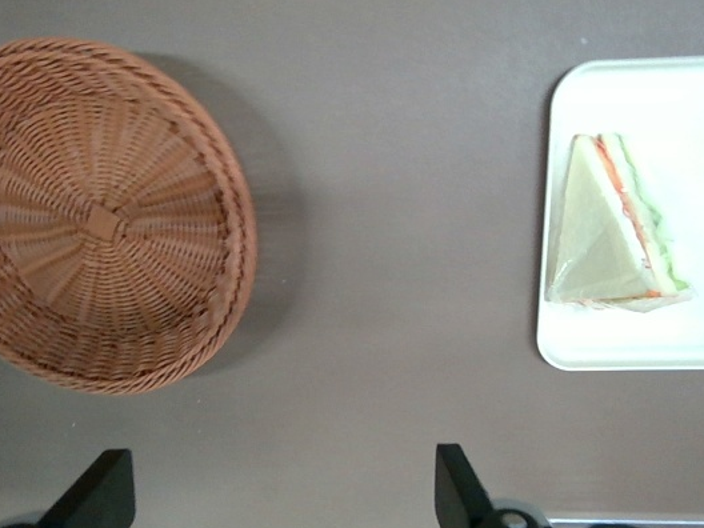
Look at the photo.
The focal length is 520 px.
[request] Need to know the nearer one: the spot at 80,399 or the spot at 32,196. Reply in plain English.
[reply] That's the spot at 32,196.
[request] Need to know the nearer one: the spot at 224,483 or the spot at 346,235. Reply in plain English.
[reply] That's the spot at 346,235.
[request] Need to know the nearer one: the spot at 355,388 or the spot at 27,92. Reply in plain English.
[reply] That's the spot at 27,92.
[request] What distance is the spot at 695,103 from the camera at? Roughly is fine. Reply in plain English.
[reply] 417 mm.
